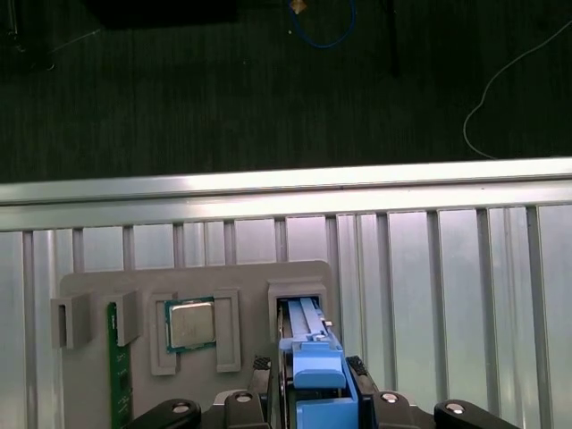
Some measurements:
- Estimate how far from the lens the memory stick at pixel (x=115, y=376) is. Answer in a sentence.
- From where the picture was taken, the memory stick at pixel (x=115, y=376) is about 24.2 cm away.
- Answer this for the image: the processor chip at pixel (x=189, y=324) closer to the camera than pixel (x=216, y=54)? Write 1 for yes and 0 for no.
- 1
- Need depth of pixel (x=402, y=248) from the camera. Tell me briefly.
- In camera coordinates, pixel (x=402, y=248) has a depth of 27.3 cm.
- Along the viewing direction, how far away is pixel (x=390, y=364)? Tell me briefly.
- Looking through the camera, pixel (x=390, y=364) is about 27.0 cm away.
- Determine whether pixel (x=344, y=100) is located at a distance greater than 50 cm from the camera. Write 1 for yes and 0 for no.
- 1
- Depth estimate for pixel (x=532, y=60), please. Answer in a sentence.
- The estimated depth of pixel (x=532, y=60) from the camera is 112.3 cm.
